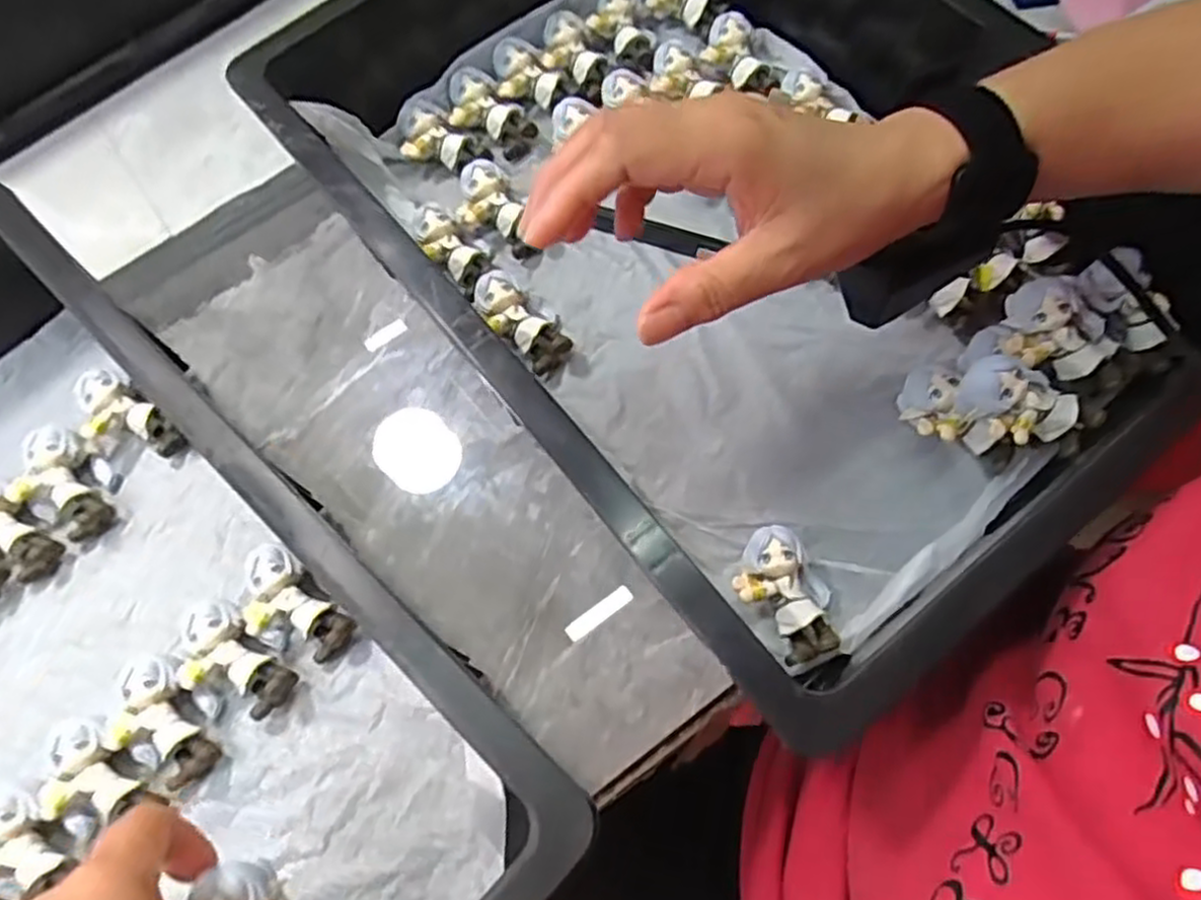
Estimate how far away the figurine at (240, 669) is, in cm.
35.8
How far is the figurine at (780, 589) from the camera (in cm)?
34.7
